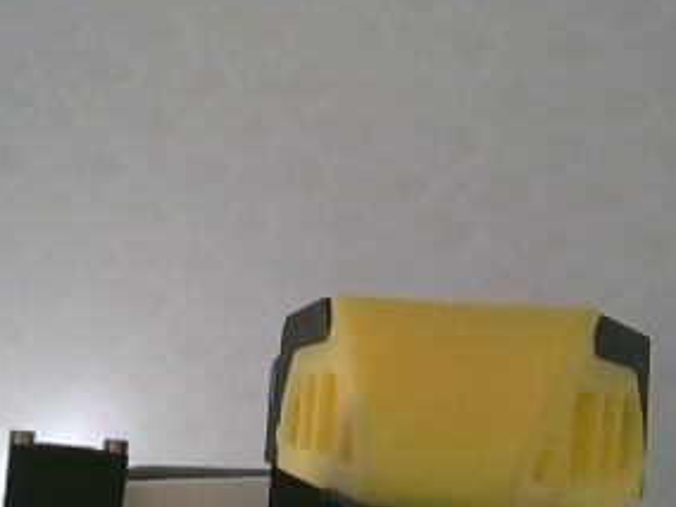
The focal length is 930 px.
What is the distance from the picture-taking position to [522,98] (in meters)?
0.683

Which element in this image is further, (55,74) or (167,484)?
(55,74)

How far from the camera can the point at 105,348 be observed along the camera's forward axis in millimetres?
715

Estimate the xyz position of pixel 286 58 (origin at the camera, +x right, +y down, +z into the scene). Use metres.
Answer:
(-0.038, -0.139, 0.689)

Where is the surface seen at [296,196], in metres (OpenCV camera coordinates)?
(-0.032, -0.041, 0.697)

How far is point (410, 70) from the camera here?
2.249ft

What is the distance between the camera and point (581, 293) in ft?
2.273

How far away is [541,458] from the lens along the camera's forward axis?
103mm

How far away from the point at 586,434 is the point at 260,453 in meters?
0.618

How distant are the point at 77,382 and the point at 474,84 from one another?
1.232 ft

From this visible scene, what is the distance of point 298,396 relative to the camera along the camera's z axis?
141 millimetres

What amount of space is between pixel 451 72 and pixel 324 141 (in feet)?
0.335

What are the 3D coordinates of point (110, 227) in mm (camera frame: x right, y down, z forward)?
(-173, -19, 706)

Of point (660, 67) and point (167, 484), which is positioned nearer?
point (167, 484)

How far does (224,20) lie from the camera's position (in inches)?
27.12

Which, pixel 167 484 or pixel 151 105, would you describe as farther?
pixel 151 105

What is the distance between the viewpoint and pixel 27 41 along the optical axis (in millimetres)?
697

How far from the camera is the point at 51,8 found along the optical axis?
2.279 feet

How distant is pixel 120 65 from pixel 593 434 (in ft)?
2.068

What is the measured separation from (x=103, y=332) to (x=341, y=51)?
0.276 meters

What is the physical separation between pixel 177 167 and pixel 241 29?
0.110 m
